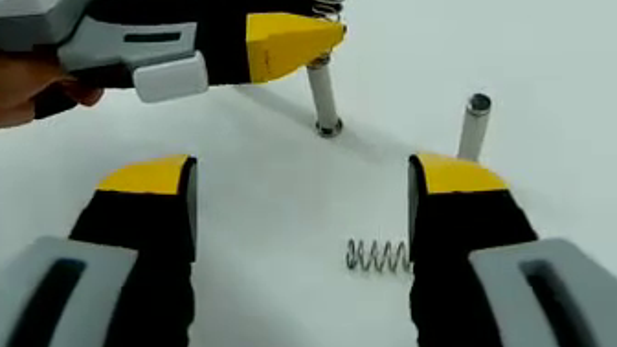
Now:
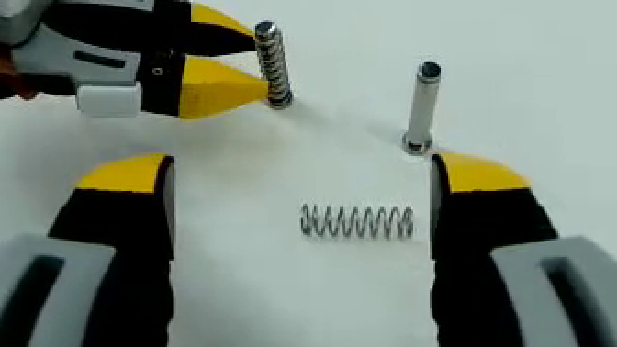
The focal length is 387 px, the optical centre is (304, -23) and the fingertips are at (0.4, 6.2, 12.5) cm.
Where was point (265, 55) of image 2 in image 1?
[312, 85]
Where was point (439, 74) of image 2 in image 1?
[489, 106]
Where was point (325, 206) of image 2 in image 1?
[372, 241]
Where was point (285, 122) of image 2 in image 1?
[334, 151]
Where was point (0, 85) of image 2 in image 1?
[56, 96]
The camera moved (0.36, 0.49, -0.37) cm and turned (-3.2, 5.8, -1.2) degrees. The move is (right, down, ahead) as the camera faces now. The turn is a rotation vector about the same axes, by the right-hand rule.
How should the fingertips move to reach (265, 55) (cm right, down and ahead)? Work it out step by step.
Match in image 1: (312, 85)
Lens distortion: small
With the camera's turn undone = (312, 85) rotated by (3.2, -5.8, 1.2) degrees = (271, 62)
Parallax in y = 62 - 55 = 7 px, too small to triangulate
Depth: about 21.0 cm
Right of the camera: about -2.1 cm
Down from the camera: about 4.4 cm
Offset = (right, down, depth) - fingertips = (-2.1, 4.4, 21.0) - (0.4, 6.2, 12.5) = (-2.5, -1.8, 8.5) cm
Between the fingers? no
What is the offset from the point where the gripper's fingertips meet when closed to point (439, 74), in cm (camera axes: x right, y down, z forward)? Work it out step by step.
Match in image 1: (489, 106)
Lens distortion: too large to triangulate
Depth: about 16.1 cm
Right of the camera: about 6.0 cm
Down from the camera: about 4.3 cm
Offset = (right, down, depth) - fingertips = (6.0, 4.3, 16.1) - (0.4, 6.2, 12.5) = (5.6, -1.9, 3.6) cm
Between the fingers? no
